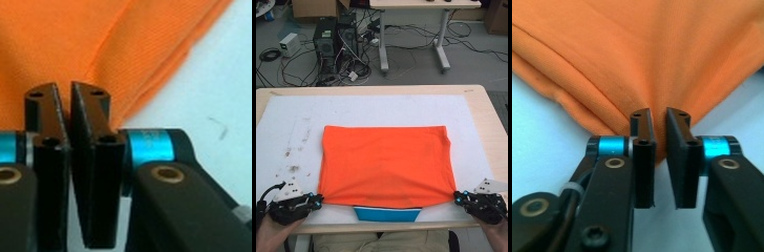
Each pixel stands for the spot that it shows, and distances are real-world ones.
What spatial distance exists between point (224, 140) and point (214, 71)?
27 mm

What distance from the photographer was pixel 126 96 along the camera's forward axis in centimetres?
12.0

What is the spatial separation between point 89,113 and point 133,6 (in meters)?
0.073

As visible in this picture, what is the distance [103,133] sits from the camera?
0.085 m

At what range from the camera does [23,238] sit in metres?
0.056

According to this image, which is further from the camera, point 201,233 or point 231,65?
point 231,65

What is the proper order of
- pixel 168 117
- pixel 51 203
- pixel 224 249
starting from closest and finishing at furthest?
1. pixel 224 249
2. pixel 51 203
3. pixel 168 117

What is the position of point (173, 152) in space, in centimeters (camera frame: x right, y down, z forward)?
(1.0, 0.6, 9.0)

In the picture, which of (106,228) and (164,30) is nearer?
(106,228)

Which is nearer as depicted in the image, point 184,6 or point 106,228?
point 106,228

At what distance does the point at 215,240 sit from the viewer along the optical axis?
0.063 metres

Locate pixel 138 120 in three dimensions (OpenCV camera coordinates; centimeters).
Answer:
(0.3, -0.2, 12.4)

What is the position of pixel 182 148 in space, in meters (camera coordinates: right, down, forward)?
(0.012, 0.005, 0.091)

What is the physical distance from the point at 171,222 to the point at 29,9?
0.108m

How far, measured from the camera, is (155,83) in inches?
5.42

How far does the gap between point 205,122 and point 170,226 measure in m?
0.073

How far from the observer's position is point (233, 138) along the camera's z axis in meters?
0.132

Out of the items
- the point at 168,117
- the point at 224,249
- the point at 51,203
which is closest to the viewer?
the point at 224,249

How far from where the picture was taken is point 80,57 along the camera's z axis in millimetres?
130

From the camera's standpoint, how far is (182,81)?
5.56 inches

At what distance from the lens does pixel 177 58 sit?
0.144 meters

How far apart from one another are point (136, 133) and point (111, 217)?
20mm

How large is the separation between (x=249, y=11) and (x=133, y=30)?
49mm
